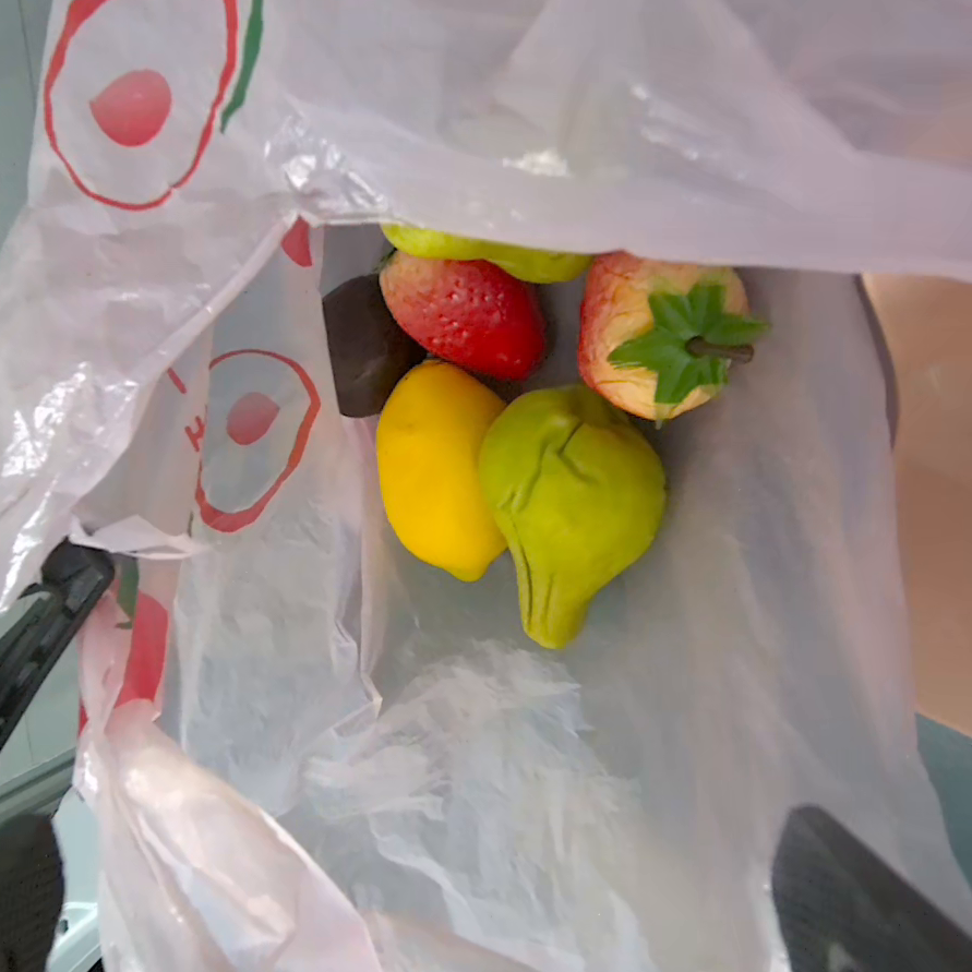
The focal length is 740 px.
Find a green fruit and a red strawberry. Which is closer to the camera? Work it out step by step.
Green fruit: pixel (568, 468), depth ≈ 24.5 cm
Red strawberry: pixel (466, 309), depth ≈ 27.1 cm
Comparison: 24.5 < 27.1
Answer: green fruit
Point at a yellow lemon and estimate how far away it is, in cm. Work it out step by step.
Location: (436, 418)
Opposite edges: (439, 362), (442, 568)
Apparent size = √((442 − 439)² + (568 − 362)²) = 206 px
Real size ≈ 7.7 cm
Distance from the camera = focal length × real size / apparent size = 740 × 7.7 / 206 = 27.7 cm
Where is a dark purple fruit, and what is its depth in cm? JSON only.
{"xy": [372, 350], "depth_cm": 30.1}
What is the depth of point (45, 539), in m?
0.166
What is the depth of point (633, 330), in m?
0.219
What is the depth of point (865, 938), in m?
0.075
